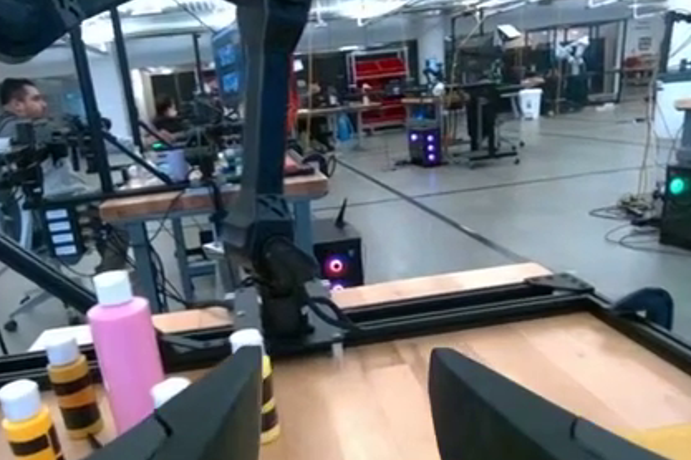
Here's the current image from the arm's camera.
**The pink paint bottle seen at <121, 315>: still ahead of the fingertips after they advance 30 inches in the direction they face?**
Nope.

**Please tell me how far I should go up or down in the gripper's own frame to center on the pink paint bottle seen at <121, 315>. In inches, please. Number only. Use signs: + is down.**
4.8

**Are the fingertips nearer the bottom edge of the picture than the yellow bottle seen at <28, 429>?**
Nope.

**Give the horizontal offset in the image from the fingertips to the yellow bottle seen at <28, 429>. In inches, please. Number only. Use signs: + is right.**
-8.5

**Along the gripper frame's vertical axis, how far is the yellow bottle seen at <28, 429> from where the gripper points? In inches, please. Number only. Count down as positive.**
7.6

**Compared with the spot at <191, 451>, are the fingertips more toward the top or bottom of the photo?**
Top.

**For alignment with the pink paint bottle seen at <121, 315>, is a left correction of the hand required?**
Yep.

